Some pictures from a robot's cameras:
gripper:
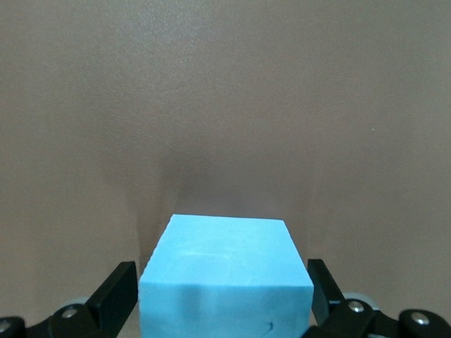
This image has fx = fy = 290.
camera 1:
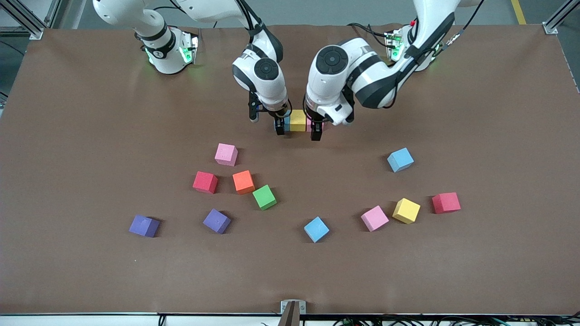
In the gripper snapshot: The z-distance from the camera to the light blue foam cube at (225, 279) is 10.2 cm.
